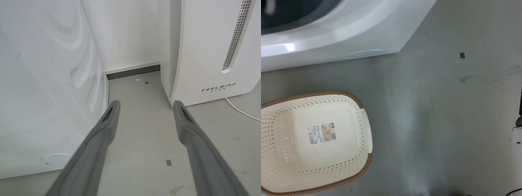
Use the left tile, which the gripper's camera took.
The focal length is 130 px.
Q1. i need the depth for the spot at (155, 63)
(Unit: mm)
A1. That's 792 millimetres.

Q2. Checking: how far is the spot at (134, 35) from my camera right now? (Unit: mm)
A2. Depth: 694 millimetres.

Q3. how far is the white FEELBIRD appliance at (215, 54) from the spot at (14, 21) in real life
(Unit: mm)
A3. My estimate is 473 millimetres.

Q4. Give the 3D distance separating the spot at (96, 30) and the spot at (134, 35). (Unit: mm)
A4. About 193 millimetres.

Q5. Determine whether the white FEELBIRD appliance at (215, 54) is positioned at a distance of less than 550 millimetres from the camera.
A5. yep

